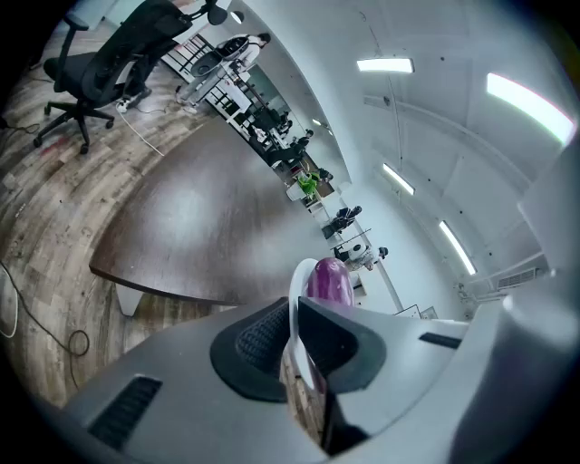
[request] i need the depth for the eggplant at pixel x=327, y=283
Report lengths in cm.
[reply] Approx. 12.7cm
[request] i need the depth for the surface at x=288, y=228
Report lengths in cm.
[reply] Approx. 58.3cm
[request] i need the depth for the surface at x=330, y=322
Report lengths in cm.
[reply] Approx. 6.8cm
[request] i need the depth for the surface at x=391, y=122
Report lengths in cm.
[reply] Approx. 249.2cm
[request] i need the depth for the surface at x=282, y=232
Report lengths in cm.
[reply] Approx. 50.7cm
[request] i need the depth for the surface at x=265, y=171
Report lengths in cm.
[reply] Approx. 70.8cm
